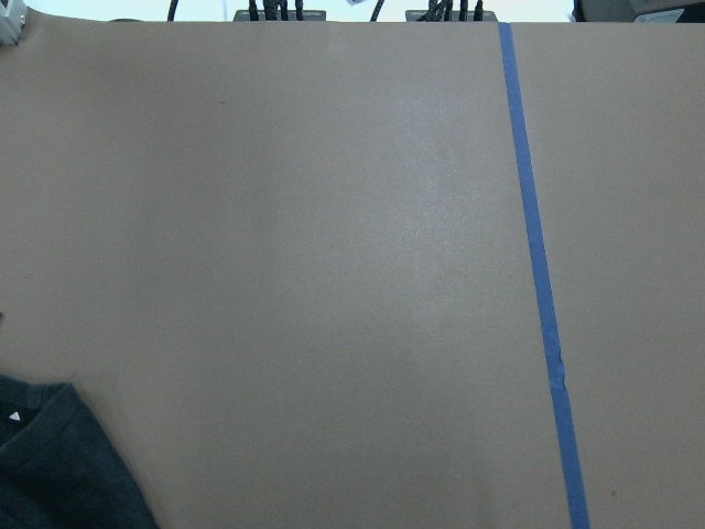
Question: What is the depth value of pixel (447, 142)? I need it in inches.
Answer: 14.3 inches.

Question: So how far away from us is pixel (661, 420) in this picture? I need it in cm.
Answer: 29.3 centimetres.

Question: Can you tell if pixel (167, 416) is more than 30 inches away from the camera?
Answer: No.

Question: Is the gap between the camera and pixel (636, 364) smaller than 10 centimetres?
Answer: No.

